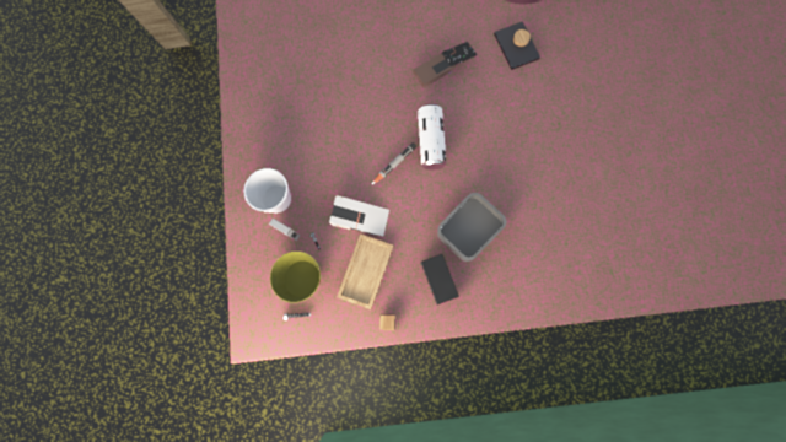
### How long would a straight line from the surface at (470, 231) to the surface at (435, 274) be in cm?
12

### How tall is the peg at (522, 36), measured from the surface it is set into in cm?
1

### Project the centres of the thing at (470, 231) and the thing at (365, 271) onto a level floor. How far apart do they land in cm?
24

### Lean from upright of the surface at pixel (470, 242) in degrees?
90

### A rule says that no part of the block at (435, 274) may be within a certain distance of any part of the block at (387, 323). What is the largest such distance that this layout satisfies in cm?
9

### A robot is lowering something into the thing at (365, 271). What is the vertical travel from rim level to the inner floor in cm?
1

